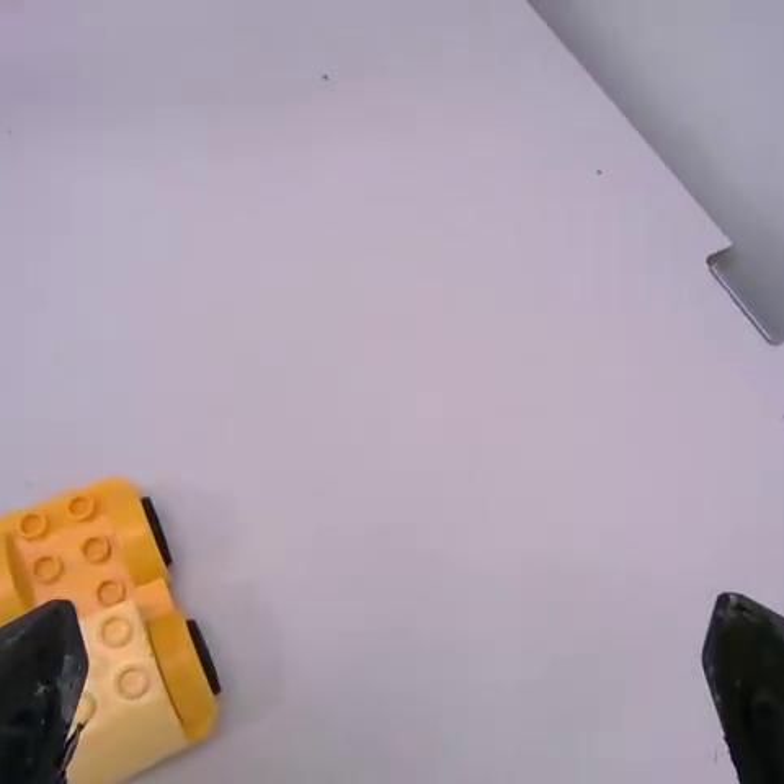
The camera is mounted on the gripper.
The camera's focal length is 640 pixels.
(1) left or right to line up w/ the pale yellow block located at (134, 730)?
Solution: left
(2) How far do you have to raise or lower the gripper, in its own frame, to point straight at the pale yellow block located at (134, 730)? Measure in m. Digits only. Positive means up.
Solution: -0.099
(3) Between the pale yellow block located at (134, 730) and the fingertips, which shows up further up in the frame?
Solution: the fingertips
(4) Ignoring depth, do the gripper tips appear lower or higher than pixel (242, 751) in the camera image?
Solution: higher
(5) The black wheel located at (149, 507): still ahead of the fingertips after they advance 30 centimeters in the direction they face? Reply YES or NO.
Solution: NO
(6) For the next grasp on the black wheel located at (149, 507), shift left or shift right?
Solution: left
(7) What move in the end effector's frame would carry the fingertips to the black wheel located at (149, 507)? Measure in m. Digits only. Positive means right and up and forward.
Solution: (-0.090, -0.065, 0.123)
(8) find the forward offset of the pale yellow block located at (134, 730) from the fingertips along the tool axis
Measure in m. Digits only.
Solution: 0.057
